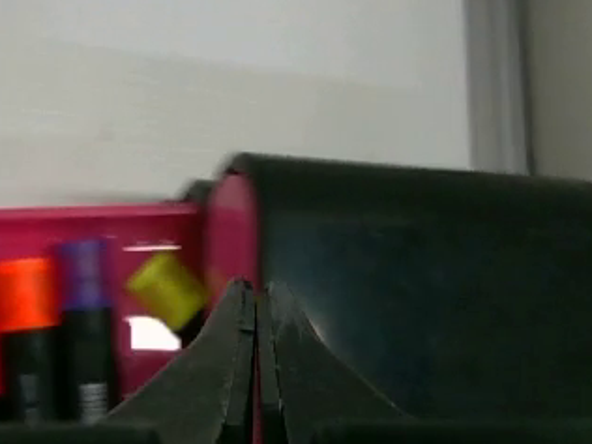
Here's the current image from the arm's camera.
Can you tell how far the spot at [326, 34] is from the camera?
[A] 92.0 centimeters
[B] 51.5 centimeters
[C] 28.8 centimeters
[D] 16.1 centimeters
B
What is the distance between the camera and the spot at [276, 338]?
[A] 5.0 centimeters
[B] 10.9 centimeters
B
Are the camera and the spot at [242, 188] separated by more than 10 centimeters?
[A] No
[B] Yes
B
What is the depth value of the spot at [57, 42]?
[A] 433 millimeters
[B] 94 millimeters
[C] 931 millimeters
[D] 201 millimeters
A
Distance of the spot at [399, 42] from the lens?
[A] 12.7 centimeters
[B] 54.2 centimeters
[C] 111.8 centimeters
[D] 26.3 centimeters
B
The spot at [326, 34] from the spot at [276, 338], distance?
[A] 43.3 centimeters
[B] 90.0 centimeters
A
